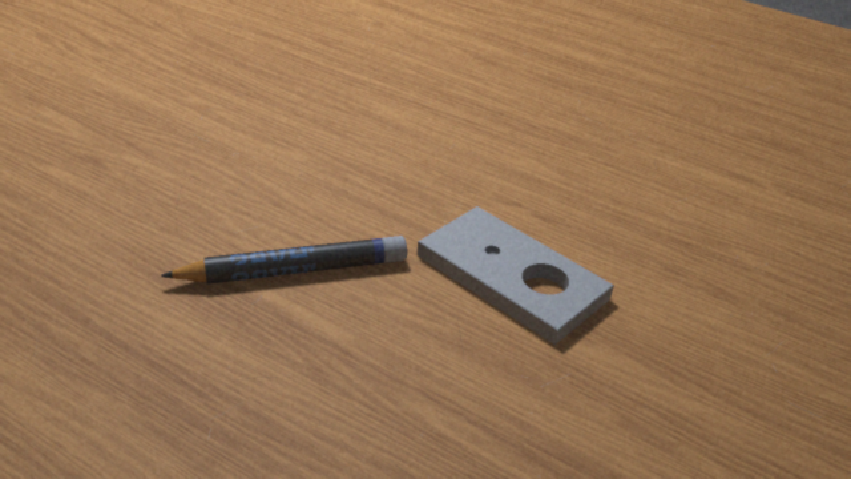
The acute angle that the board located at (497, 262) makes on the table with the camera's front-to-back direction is 50 deg.
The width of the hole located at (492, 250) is 0.8 cm.
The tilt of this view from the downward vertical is 53 deg.
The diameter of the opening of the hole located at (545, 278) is 2.3 cm.
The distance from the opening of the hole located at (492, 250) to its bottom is 0.3 cm.
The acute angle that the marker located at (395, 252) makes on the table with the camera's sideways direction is 16 deg.
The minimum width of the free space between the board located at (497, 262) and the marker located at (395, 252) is 0.7 cm.
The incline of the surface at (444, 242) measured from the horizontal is 0 deg.
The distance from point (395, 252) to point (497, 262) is 5.1 cm.
